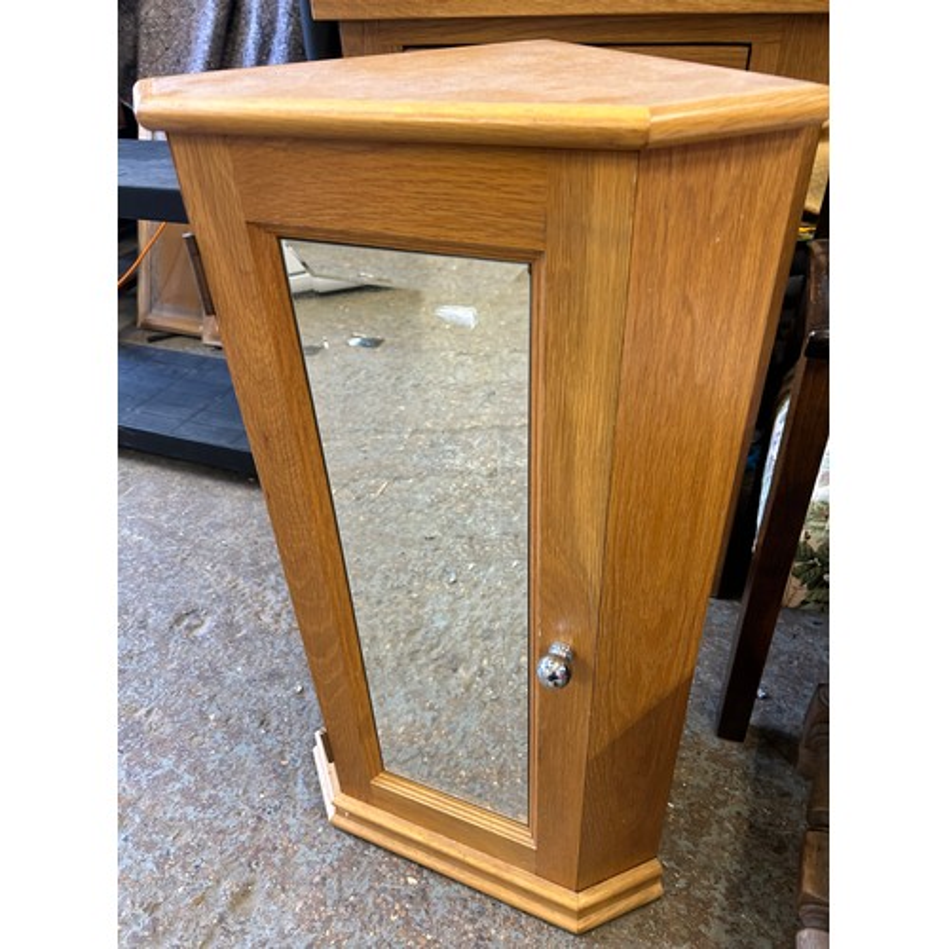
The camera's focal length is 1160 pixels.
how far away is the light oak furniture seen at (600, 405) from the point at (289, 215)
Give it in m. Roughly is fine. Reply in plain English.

Going straight from the point at (289, 215) to the light oak furniture seen at (600, 405) covers 0.29 metres.

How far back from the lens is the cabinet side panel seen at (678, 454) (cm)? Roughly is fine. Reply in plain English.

The camera sees the cabinet side panel seen at (678, 454) at a depth of 95 centimetres.

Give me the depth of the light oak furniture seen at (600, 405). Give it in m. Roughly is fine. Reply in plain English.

The light oak furniture seen at (600, 405) is at a depth of 0.90 metres.

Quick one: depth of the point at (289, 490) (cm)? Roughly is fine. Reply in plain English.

From the lens, the point at (289, 490) is about 109 centimetres away.

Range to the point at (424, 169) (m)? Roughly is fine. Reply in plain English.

The distance from the camera to the point at (424, 169) is 0.85 metres.

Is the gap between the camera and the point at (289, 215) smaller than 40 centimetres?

No.

